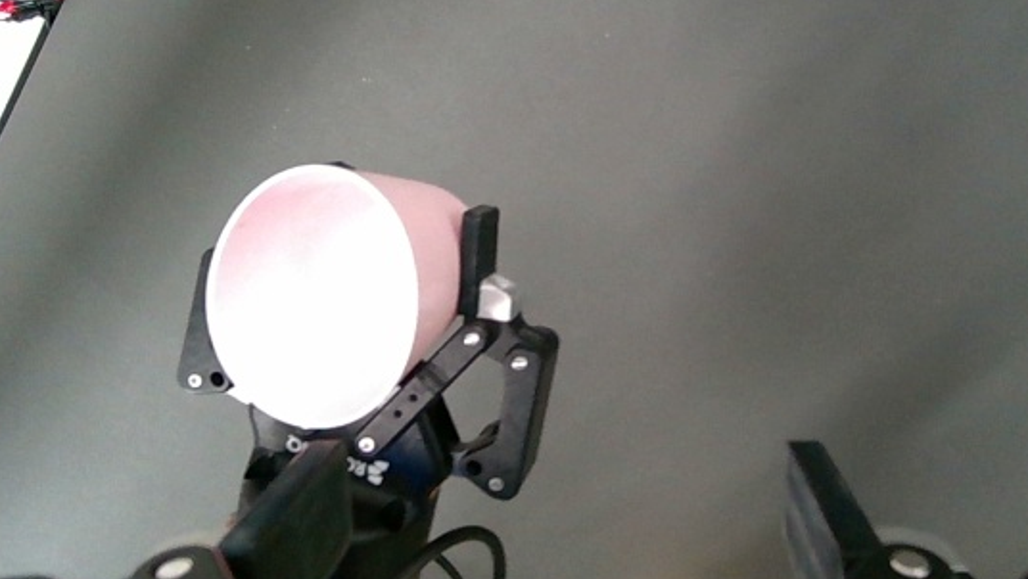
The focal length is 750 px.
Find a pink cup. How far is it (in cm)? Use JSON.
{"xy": [334, 275], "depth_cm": 26.4}
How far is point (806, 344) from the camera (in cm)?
65.3
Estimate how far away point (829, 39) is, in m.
0.550
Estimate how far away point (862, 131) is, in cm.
57.4
